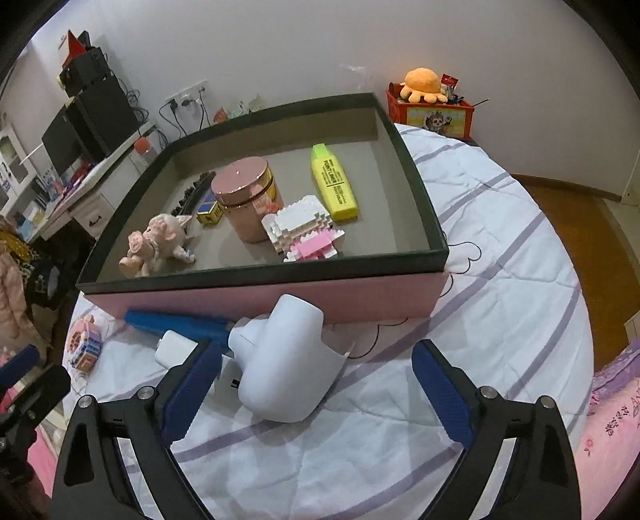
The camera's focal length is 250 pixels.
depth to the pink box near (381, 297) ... 11.8 centimeters
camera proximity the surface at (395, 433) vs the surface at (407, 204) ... The surface at (395, 433)
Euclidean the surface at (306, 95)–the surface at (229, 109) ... 36.7 centimeters
